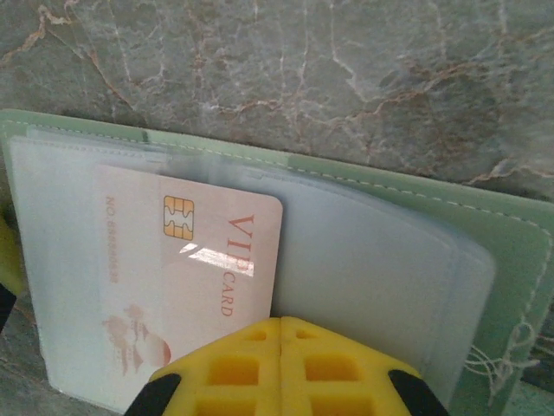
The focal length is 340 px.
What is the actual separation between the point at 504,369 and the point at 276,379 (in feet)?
0.18

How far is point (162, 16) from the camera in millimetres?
89

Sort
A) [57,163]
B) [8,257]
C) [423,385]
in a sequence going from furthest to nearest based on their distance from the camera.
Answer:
[8,257]
[57,163]
[423,385]

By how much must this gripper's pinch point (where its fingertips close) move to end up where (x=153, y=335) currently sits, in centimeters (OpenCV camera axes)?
(-4.1, 0.7, 1.6)

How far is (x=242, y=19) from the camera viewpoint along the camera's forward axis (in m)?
0.08

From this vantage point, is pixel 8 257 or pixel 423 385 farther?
pixel 8 257

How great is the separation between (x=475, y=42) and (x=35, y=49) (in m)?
0.13

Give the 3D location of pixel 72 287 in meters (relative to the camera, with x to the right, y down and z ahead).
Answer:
(-0.072, 0.028, 0.116)

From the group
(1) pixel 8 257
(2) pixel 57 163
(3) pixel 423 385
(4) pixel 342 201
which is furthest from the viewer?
(1) pixel 8 257

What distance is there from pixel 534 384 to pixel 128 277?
0.11 m

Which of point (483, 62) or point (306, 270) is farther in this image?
point (306, 270)

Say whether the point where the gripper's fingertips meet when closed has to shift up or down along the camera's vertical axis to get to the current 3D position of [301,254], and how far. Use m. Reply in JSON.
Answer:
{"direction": "up", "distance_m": 0.023}

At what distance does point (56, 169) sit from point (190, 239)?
5.1 centimetres

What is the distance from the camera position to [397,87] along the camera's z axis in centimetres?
7.1

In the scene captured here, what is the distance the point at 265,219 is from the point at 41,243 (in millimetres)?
85

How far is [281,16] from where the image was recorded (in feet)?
0.25

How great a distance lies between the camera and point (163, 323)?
0.11 meters

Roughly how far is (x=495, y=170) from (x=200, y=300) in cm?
8.1

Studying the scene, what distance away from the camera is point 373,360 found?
2.64 inches

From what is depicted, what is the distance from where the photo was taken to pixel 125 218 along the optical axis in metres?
0.10

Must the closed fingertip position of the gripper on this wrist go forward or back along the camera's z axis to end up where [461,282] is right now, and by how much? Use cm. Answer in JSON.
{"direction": "back", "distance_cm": 2.0}

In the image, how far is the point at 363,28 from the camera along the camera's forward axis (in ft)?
0.23

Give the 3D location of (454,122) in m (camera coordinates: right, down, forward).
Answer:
(0.036, -0.017, 0.069)

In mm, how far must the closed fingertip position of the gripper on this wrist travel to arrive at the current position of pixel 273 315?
5

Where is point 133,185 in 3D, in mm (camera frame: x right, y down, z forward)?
(-42, -6, 97)

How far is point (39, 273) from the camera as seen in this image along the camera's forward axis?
4.72 inches

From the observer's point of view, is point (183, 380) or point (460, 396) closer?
point (183, 380)
